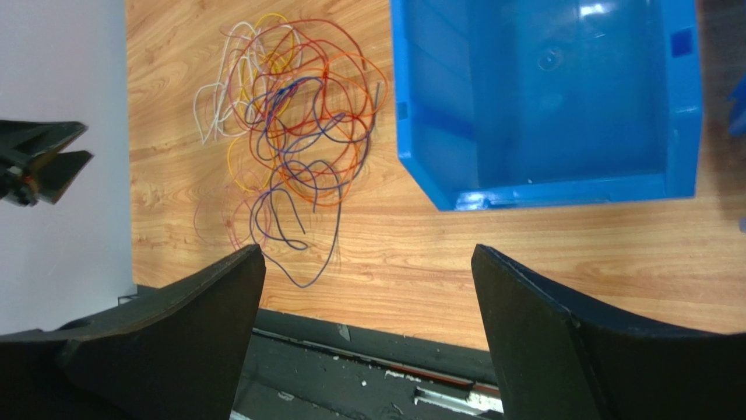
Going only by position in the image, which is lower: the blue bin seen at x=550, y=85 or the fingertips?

In the image, the fingertips appear lower than the blue bin seen at x=550, y=85.

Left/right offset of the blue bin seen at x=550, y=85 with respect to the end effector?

Roughly 5.6 inches right for the blue bin seen at x=550, y=85.

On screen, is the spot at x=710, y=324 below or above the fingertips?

In the image, the spot at x=710, y=324 is below the fingertips.

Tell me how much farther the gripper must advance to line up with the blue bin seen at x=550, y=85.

Looks like 6.9 inches.

